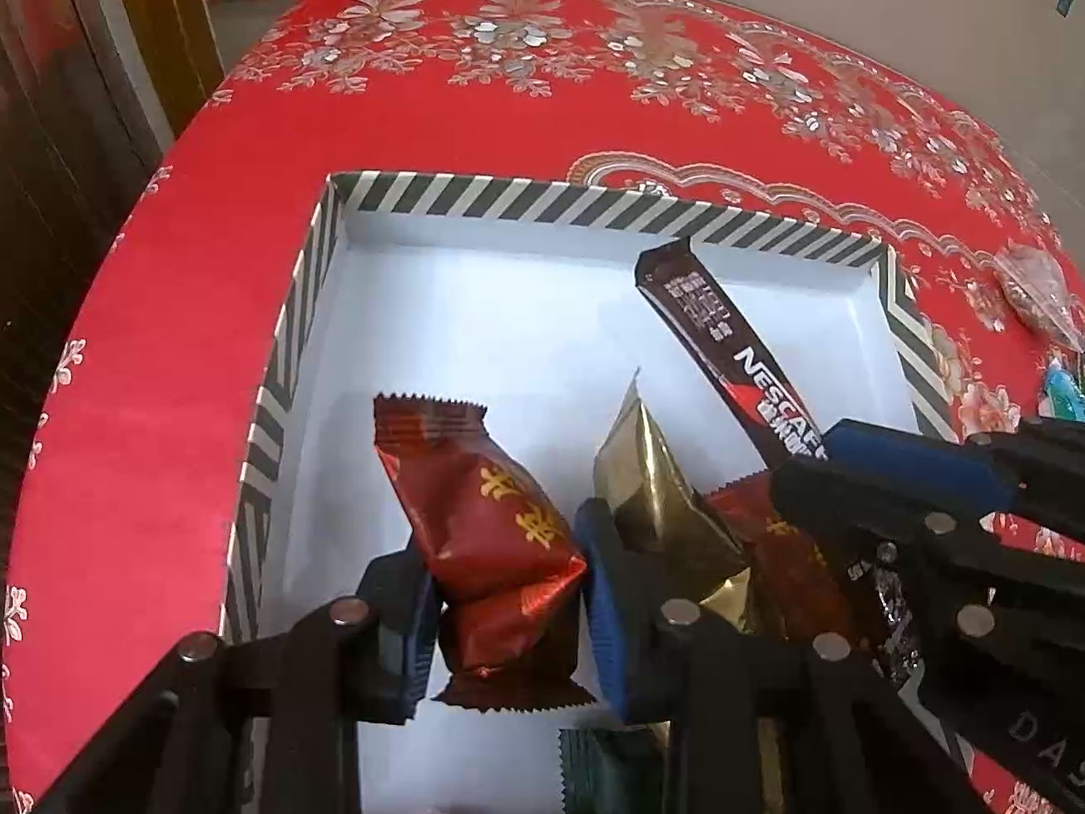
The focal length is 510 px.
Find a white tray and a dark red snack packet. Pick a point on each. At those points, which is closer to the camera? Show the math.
White tray: pixel (524, 318), depth ≈ 17.6 cm
Dark red snack packet: pixel (506, 563), depth ≈ 9.0 cm
Comparison: 9.0 < 17.6
Answer: dark red snack packet
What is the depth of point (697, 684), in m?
0.060
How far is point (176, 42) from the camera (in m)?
0.364
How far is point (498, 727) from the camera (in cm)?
11.8
